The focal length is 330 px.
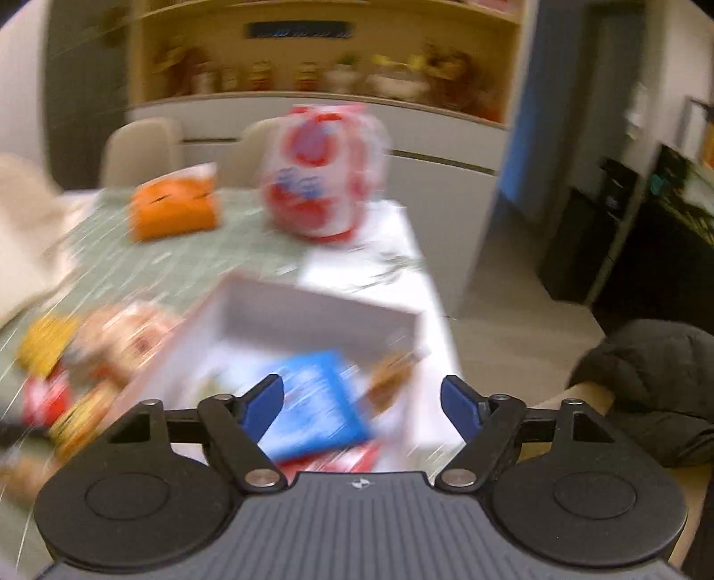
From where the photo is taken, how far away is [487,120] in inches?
46.28

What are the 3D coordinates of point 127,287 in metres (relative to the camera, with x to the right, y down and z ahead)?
(-0.315, -0.018, 0.371)

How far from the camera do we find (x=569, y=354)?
5.167 ft

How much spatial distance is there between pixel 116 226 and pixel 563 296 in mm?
2353

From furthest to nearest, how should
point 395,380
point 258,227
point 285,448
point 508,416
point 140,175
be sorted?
1. point 140,175
2. point 258,227
3. point 395,380
4. point 285,448
5. point 508,416

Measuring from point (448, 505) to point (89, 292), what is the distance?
494 mm

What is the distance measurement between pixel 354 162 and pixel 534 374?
1417 mm

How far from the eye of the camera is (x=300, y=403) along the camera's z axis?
25.4 cm

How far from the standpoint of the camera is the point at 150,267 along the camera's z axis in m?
0.412

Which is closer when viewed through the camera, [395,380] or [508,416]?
[508,416]

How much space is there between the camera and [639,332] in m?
0.361

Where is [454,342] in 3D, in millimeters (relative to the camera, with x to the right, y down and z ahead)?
(449, 200, 1557)

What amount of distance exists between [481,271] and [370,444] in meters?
2.060

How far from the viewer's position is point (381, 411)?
27.9 centimetres

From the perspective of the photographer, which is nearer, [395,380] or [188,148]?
[395,380]

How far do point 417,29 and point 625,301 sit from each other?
191.4 cm

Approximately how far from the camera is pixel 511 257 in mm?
2361

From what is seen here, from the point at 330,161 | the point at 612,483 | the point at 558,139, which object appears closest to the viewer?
the point at 612,483

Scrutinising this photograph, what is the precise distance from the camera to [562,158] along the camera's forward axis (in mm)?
2436

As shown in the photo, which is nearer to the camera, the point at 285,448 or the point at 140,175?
the point at 285,448

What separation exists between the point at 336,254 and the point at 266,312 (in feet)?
0.619

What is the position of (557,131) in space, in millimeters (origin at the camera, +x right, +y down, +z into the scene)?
(1792, -1547, 2371)

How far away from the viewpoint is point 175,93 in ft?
4.148
